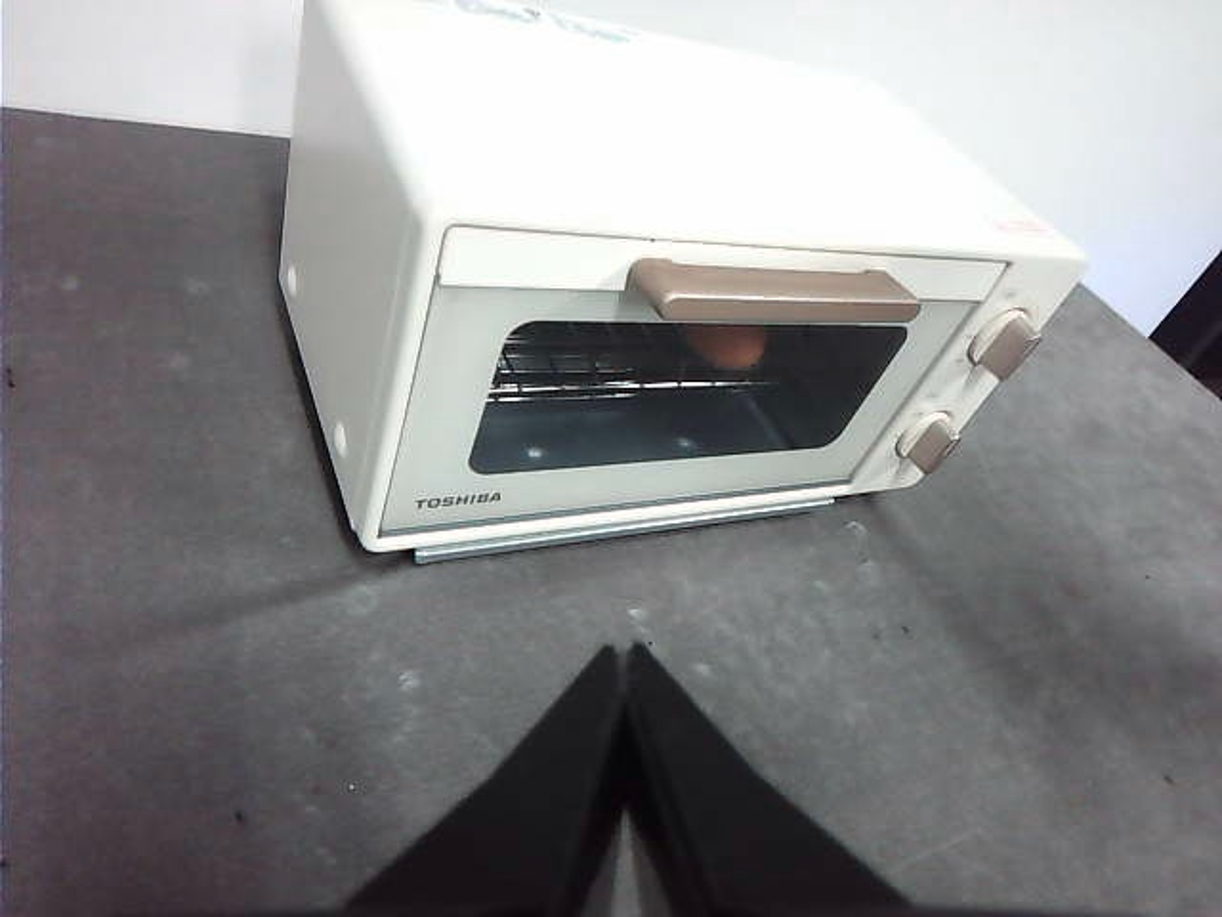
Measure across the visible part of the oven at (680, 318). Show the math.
Physical size ≈ 26.9 cm
Endpoints: (680, 41), (680, 526)
Apparent size = 526 − 41 = 485 px
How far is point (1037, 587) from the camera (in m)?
0.59
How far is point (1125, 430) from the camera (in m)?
0.80
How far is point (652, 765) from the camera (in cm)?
8.7
